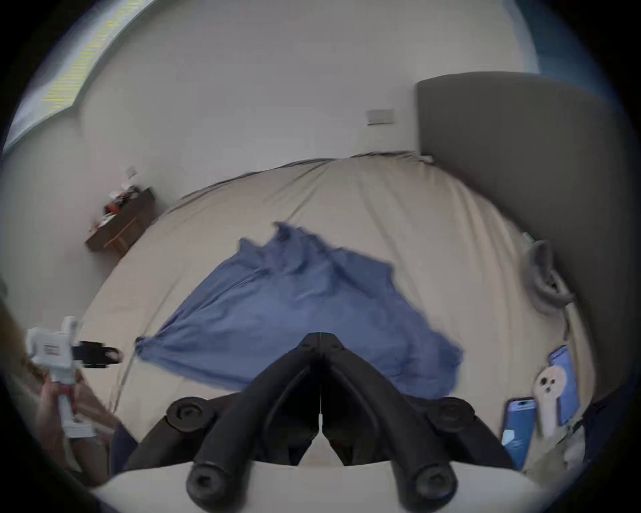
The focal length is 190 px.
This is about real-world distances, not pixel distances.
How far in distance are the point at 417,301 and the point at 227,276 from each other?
0.437 meters

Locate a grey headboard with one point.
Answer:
(519, 173)

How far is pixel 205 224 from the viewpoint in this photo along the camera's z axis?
2.436 feet

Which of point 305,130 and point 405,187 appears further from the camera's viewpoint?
point 305,130

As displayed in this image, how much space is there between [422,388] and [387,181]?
75.0 centimetres

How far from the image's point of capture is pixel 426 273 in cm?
35.8

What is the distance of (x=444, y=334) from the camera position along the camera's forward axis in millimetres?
258

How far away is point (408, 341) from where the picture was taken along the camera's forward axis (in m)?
0.260

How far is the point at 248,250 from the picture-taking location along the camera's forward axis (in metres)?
0.515

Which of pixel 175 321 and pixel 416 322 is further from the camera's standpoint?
pixel 175 321

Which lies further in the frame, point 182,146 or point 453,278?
point 182,146

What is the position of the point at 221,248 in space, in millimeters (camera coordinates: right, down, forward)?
(-322, -26, 564)

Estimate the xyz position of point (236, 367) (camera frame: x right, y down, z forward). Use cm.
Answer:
(-14.6, 19.3, 27.4)

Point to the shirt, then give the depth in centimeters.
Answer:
[295,311], 34.7 centimeters

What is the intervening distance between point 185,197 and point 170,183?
22.1 centimetres

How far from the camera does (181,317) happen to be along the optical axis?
36.2 cm

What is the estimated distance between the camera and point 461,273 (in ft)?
1.104

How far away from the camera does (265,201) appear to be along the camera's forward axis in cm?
78.0

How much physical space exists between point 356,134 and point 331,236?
946 millimetres
